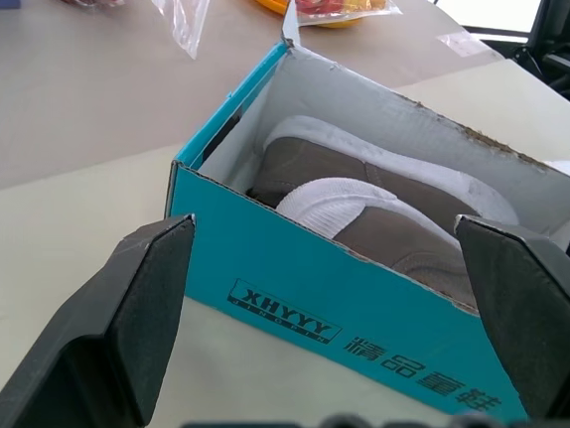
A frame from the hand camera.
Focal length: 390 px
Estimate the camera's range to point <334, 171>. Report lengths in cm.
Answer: Looks like 23.7 cm.
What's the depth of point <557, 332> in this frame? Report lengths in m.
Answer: It's roughly 0.065 m from the lens.
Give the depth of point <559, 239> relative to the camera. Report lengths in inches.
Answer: The camera is 10.2 in from point <559, 239>.
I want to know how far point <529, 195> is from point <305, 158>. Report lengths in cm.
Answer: I'd say 15.5 cm.
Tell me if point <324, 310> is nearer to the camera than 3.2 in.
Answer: no
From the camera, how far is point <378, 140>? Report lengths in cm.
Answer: Close to 26.4 cm.
